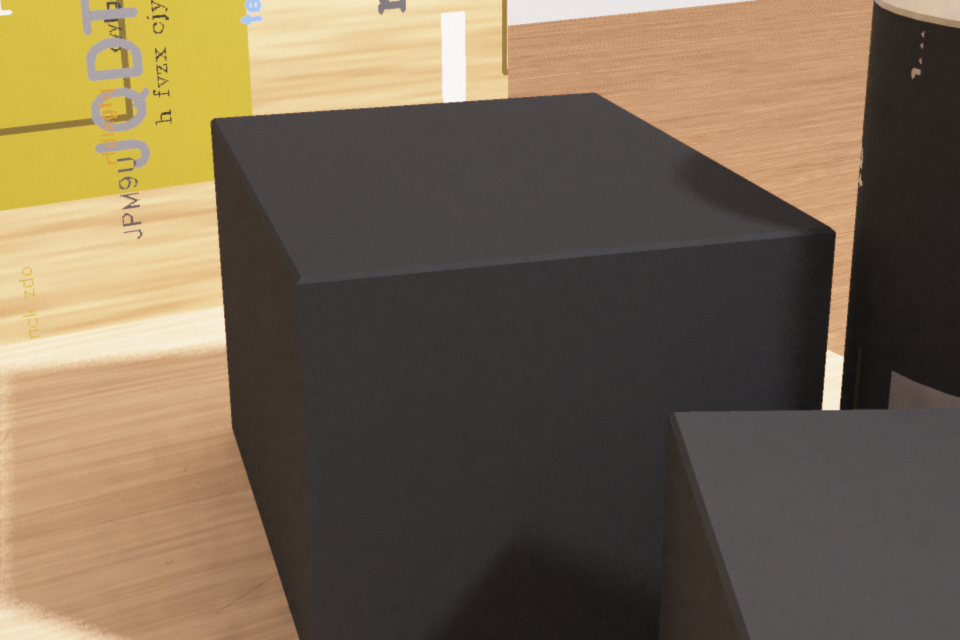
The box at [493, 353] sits 22.9 cm from the camera.
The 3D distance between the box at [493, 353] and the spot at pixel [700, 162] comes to 7.1 cm.
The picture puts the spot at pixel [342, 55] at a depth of 49.1 cm.
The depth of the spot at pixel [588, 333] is 23.3 cm.
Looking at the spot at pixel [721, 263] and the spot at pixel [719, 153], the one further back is the spot at pixel [719, 153].
